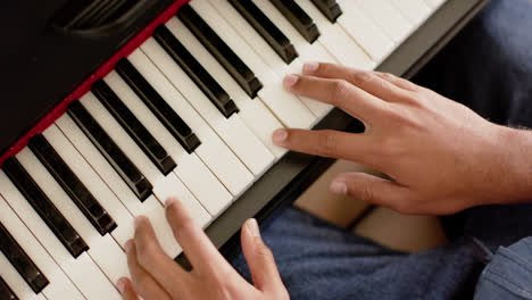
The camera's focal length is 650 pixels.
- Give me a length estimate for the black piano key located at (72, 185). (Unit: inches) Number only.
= 3.7
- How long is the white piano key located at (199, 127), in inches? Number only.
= 5.6
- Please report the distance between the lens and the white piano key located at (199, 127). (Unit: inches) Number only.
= 20.4
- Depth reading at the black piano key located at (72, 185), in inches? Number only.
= 19.9
